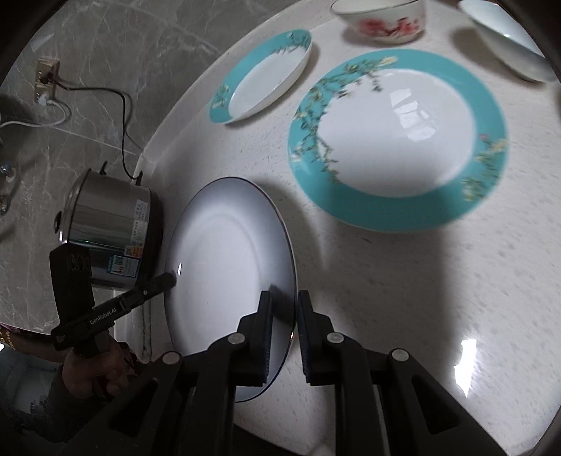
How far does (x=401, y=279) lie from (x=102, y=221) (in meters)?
0.47

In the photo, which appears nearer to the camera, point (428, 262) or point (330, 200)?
point (428, 262)

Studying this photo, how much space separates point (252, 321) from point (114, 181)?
0.46 m

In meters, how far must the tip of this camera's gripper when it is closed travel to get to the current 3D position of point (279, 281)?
0.02

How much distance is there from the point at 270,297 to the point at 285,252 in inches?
1.30

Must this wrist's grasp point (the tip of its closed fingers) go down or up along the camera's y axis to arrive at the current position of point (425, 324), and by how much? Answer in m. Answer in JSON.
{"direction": "down", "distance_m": 0.025}

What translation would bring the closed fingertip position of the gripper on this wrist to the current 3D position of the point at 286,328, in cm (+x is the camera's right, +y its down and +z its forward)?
(0.3, 2.1, 0.2)

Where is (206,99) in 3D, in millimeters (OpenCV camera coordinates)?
(-179, -338, 416)

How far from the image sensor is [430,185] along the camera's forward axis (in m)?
0.12

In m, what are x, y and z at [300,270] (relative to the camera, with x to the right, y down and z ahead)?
(0.018, 0.027, 0.188)

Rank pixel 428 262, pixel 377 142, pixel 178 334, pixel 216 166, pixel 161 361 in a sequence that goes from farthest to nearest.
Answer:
pixel 216 166, pixel 178 334, pixel 377 142, pixel 428 262, pixel 161 361

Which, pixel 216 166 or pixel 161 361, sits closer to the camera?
pixel 161 361

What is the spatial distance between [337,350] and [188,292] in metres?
0.21

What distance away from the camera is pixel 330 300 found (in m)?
0.17

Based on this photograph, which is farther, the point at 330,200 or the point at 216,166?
the point at 216,166

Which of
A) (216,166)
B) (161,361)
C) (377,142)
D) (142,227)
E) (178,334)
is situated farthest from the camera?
(142,227)

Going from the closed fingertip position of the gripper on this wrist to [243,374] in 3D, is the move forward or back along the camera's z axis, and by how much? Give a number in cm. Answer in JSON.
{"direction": "back", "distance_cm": 6.1}

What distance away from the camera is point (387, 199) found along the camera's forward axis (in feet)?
0.46

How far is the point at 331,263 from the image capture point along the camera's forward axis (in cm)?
17.2

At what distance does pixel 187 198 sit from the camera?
1.148 feet

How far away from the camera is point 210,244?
8.60 inches

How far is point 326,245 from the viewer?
0.581ft

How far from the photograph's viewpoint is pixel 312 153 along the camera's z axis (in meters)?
0.18

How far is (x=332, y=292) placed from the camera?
0.17 meters

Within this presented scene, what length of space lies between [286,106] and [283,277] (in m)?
0.21

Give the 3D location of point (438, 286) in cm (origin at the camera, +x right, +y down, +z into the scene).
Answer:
(11.2, 3.3, 11.9)

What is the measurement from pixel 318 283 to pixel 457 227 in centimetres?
12.2
